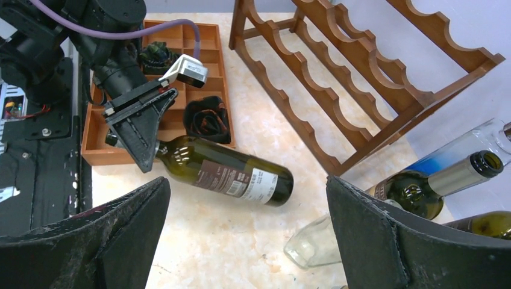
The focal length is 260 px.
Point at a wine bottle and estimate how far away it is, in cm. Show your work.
Location: (208, 165)
Edge pixels: (217, 191), (230, 148)
Apparent size = √((230 − 217)² + (191 − 148)²) = 45 px
True size ≈ 6.9 cm
Distance from the camera = focal length × true size / apparent size = 260 × 6.9 / 45 = 39.9 cm
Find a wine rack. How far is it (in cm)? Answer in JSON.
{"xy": [414, 103], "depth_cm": 34.0}
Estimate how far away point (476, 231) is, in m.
0.370
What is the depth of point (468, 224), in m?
0.386
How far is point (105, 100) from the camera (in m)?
0.361
